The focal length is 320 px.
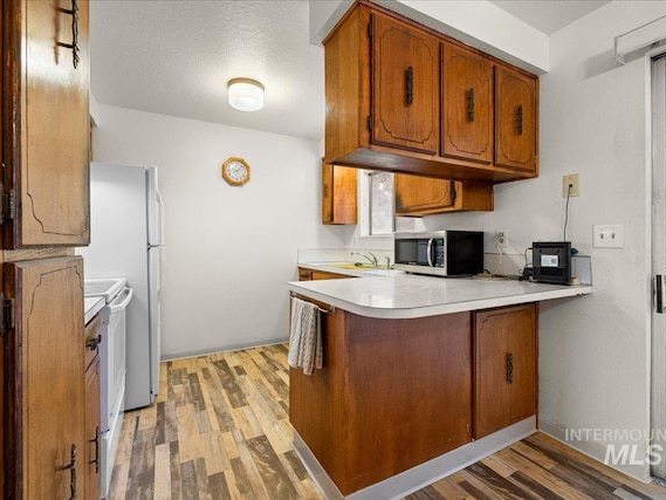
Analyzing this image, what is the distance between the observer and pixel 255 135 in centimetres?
366

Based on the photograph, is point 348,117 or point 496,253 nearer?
point 348,117

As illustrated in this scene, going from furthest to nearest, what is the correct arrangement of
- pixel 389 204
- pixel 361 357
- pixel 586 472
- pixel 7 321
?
pixel 389 204 → pixel 586 472 → pixel 361 357 → pixel 7 321

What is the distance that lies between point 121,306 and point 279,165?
8.39 feet

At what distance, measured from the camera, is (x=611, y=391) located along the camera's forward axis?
168 centimetres

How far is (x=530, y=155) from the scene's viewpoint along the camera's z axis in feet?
6.54

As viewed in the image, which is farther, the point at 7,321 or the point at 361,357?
the point at 361,357

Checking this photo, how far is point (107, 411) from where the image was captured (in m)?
1.49

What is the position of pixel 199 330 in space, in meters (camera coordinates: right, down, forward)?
(-1.41, 0.86, 3.40)

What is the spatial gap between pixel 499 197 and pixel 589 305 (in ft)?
2.81

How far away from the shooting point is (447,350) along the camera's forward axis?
1.61 metres

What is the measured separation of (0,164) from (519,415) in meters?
2.41

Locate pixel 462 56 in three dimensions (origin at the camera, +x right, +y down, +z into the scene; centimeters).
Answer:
(71, -105, 173)

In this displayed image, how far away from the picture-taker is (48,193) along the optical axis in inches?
28.0

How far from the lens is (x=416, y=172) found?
2077 mm

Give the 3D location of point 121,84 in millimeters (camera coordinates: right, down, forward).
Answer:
(-1747, -1362, 2647)

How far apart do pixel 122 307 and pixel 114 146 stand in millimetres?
2140

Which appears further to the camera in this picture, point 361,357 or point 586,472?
point 586,472

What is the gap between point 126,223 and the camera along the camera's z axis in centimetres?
224

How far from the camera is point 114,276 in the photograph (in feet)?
7.30

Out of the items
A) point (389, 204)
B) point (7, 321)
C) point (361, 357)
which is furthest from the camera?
point (389, 204)

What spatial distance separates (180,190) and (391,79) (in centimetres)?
260

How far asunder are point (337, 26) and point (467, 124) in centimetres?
85
